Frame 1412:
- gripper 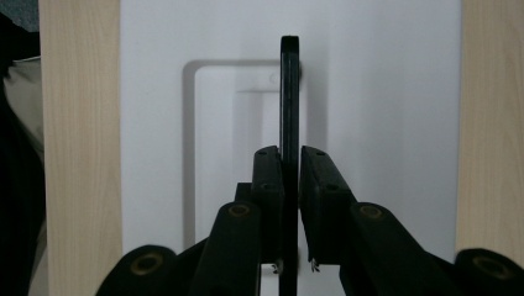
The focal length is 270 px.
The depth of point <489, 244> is 290 mm.
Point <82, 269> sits 285 mm from the camera.
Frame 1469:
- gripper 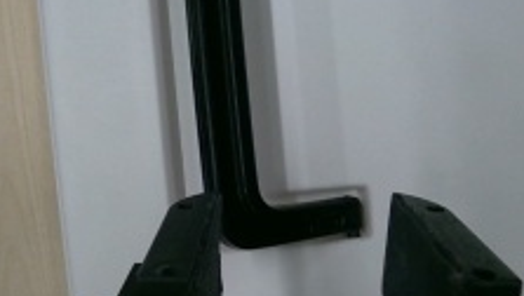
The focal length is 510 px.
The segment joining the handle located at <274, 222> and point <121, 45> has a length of 69 mm.
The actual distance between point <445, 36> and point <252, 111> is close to 61 mm.
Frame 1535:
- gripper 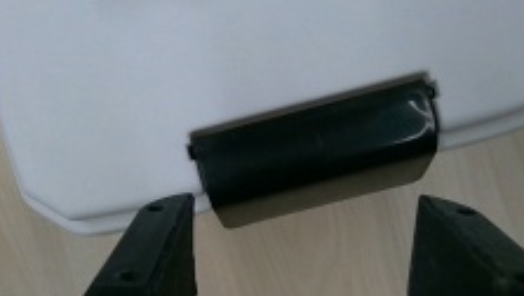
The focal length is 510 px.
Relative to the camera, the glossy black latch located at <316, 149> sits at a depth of 143 mm.
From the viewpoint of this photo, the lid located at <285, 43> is 146 mm away.
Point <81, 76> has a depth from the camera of 146 mm.
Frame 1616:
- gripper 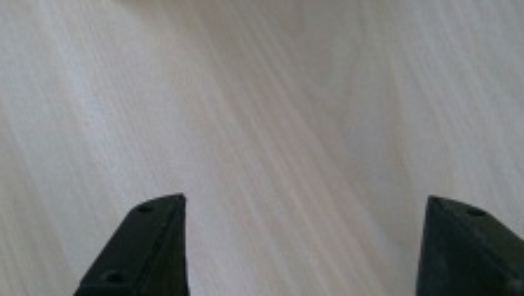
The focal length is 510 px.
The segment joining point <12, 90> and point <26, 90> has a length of 6 mm.
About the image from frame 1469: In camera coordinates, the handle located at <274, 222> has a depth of 145 mm.
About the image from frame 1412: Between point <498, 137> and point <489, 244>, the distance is 116 mm.
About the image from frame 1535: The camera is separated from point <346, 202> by 289 mm.
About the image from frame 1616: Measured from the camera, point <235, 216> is 205 mm away.
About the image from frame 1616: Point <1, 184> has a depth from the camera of 217 mm.
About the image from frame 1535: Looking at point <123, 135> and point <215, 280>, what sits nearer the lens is point <123, 135>.
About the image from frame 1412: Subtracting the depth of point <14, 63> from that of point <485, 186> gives -74 mm.
